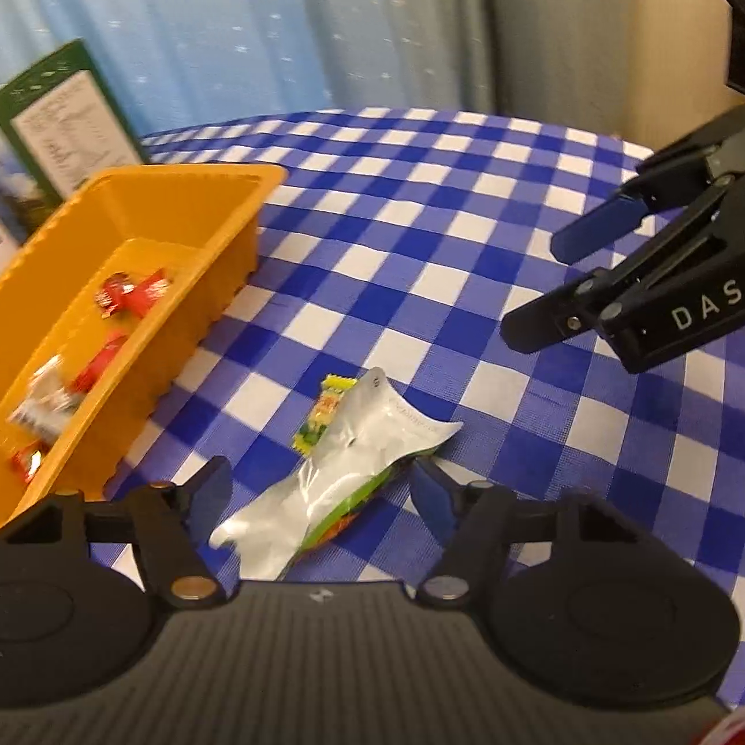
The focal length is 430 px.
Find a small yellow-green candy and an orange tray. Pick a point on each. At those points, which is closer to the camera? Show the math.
Small yellow-green candy: at (326, 412), depth: about 19.8 cm
Orange tray: at (216, 185), depth: about 27.8 cm
Depths: 19.8 < 27.8
Closer: small yellow-green candy
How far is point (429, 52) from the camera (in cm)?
86.4
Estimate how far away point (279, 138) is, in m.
0.41
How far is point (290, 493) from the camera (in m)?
0.17
